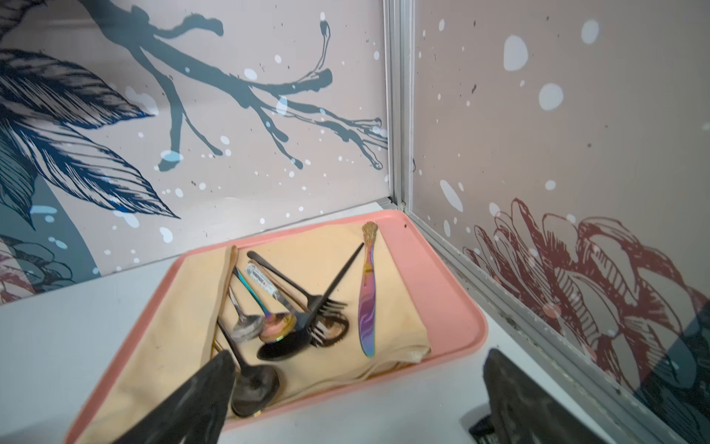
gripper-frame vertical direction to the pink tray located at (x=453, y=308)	Down.
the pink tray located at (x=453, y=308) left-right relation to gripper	Right.
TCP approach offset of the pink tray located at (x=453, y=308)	15.1 cm.
